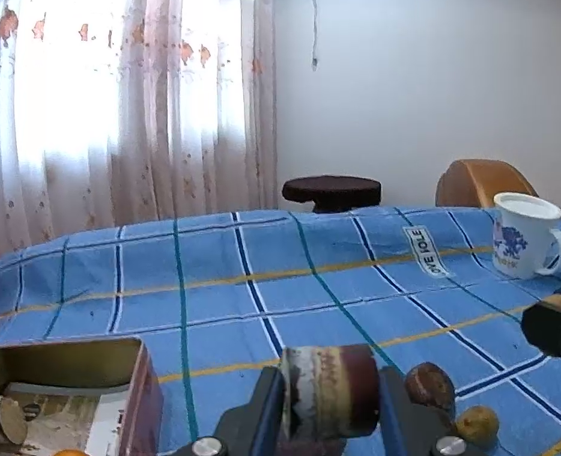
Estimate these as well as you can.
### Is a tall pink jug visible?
No.

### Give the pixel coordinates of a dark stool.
(331, 190)

